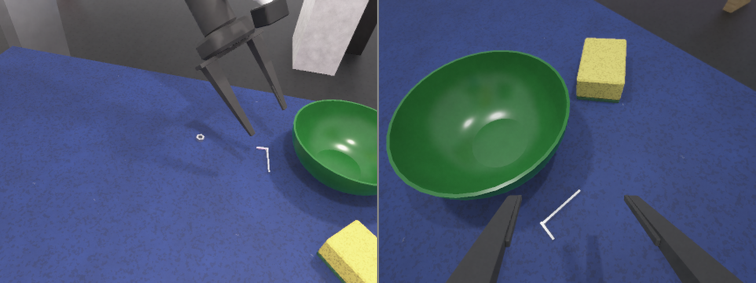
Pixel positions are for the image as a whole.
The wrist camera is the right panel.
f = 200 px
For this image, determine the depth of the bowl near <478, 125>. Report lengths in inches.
The camera is 10.7 inches from the bowl near <478, 125>.
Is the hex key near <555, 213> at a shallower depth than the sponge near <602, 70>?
Yep
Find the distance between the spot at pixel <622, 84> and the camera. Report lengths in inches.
Its depth is about 10.2 inches.
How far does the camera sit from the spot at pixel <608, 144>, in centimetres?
Estimated at 25.7 centimetres.
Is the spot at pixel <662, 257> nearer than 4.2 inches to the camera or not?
Nope
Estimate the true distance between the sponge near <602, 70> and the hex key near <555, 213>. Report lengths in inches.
I'd say 7.6 inches.
